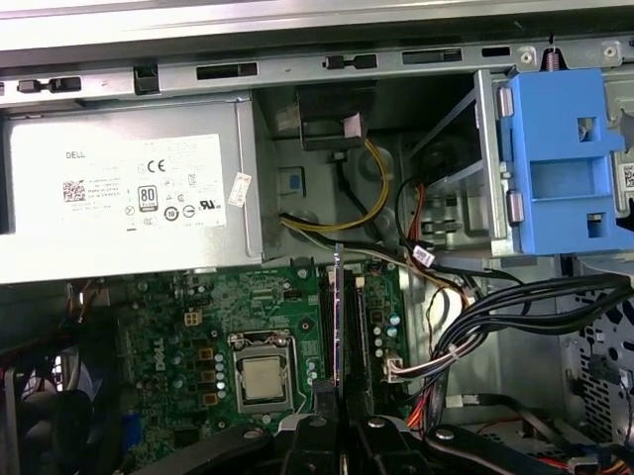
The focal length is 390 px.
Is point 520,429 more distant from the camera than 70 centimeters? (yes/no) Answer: no
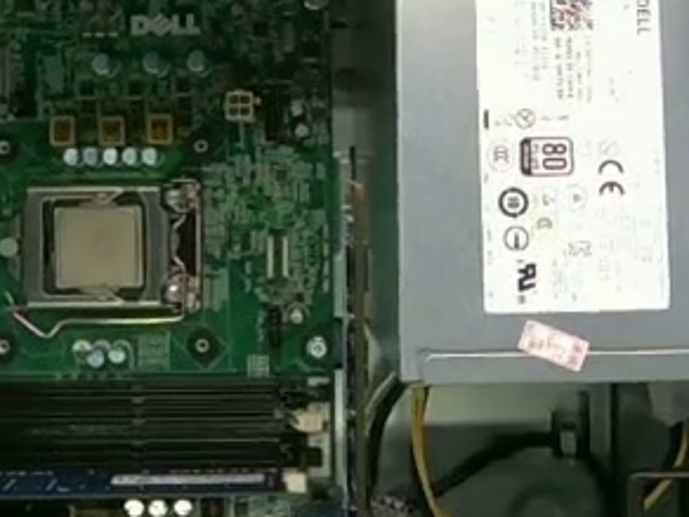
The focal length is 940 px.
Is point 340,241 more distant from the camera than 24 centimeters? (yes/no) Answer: yes
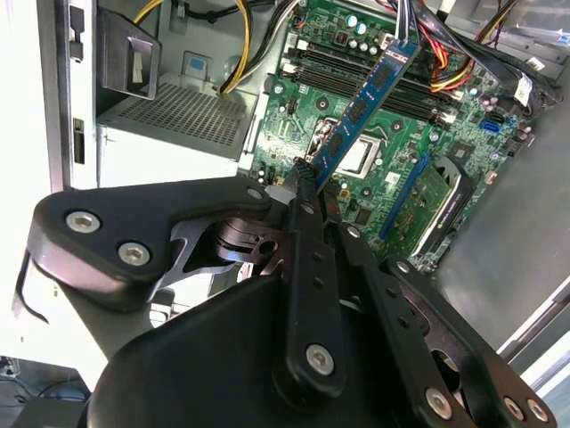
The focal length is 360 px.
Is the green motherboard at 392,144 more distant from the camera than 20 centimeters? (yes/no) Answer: yes
